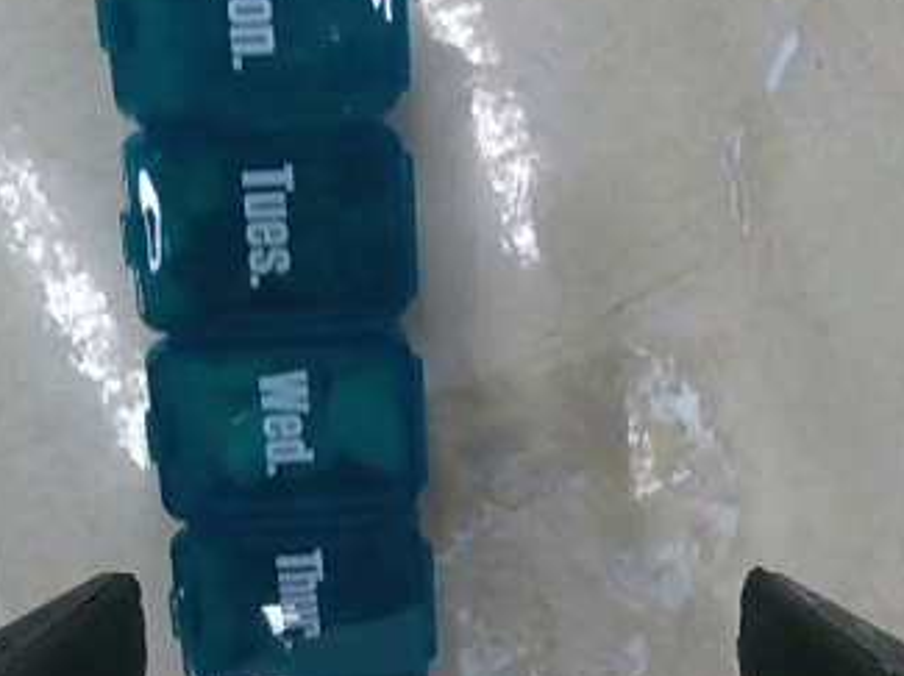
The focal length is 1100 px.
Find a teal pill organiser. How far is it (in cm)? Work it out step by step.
Pixel: (271, 226)
Edges: (125, 237), (412, 225)
Span in the image = √((412 - 125)² + (237 - 225)²) = 287 px
Physical span ≈ 4.0 cm
Distance = focal length × physical span / span in the image = 1100 × 4.0 / 287 = 15.3 cm
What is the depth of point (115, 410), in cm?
18.2
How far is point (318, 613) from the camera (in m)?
0.17
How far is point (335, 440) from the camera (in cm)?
16.2
